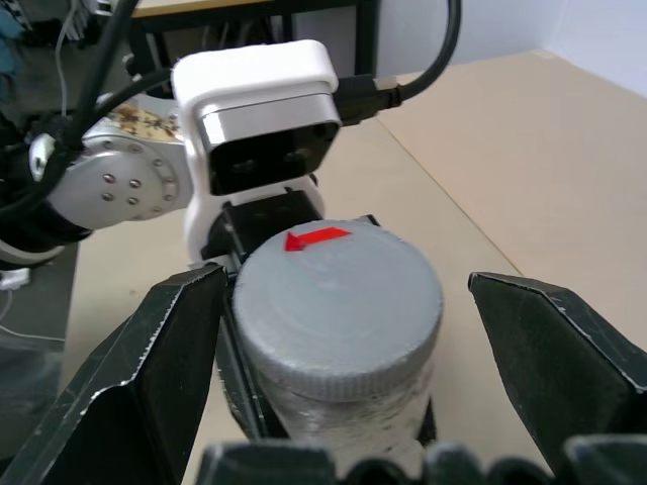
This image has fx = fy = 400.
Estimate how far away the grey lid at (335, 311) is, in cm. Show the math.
Real span ≈ 4.4 cm
Edges: (235, 311), (441, 311)
Span in the image = 441 - 235 = 206 px
Depth = focal length · real span / span in the image = 400 · 4.4 / 206 = 8.5 cm
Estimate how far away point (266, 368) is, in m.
0.08
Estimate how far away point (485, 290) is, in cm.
9.5
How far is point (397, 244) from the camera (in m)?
0.10
